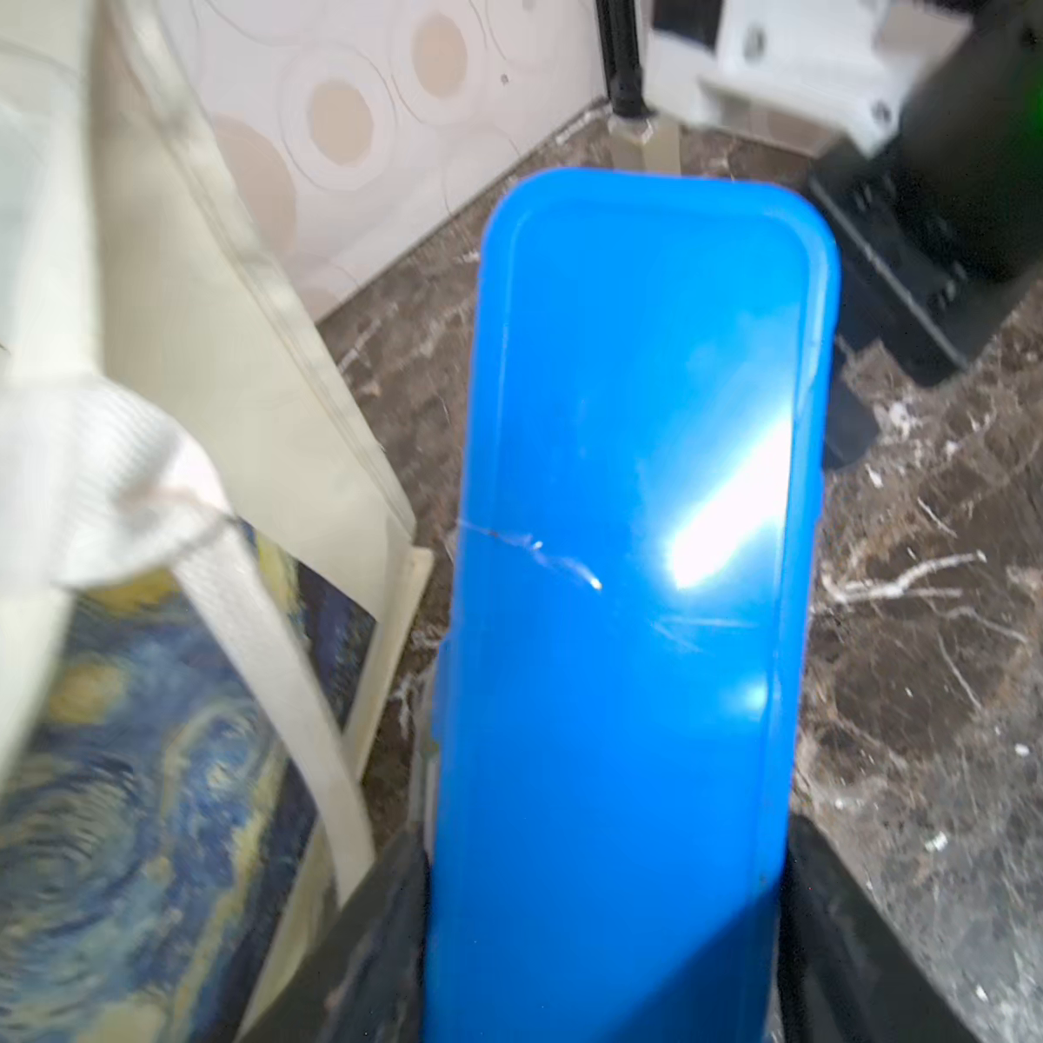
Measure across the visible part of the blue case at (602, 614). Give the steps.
True size: about 4.7 cm
Edges: (454, 599), (804, 635)
Size in pixels = sqrt((804 - 454)^2 + (635 - 599)^2) = 352 px
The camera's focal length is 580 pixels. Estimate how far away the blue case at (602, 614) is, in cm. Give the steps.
Distance from the camera = focal length * true size / size in pixels = 580 * 4.7 / 352 = 7.7 cm
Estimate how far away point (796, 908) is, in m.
0.080
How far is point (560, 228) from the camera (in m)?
0.077
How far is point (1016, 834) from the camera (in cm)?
25.2
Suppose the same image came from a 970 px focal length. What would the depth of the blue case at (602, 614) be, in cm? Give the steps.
Distance from the camera = focal length * true size / size in pixels = 970 * 4.7 / 352 = 13.0 cm
